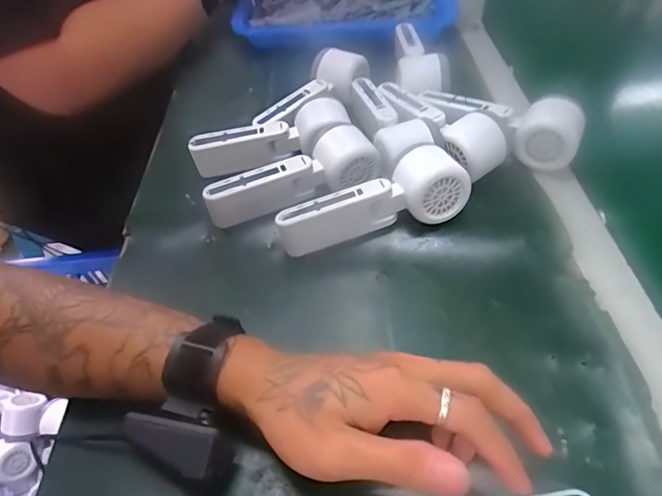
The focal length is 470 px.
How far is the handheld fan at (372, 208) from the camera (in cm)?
41.2
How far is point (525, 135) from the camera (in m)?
0.44
